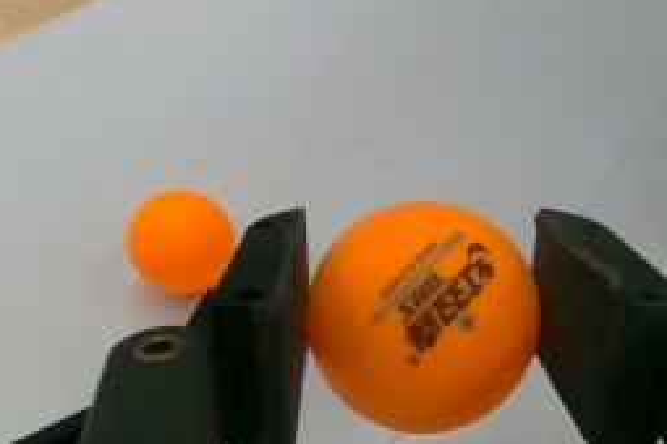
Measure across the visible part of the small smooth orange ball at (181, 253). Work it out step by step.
Physical size ≈ 3.7 cm
Edge pixels: (181, 191), (181, 291)
Size in pixels = 291 − 191 = 100 px
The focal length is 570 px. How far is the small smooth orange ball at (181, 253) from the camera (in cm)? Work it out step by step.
Distance from the camera = focal length × physical size ÷ size in pixels = 570 × 3.7 ÷ 100 = 21.1 cm
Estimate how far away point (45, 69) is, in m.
0.300
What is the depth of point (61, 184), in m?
0.258
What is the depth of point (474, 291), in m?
0.101
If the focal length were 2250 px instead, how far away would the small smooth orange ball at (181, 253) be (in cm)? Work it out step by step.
Distance from the camera = focal length × physical size ÷ size in pixels = 2250 × 3.7 ÷ 100 = 83.2 cm
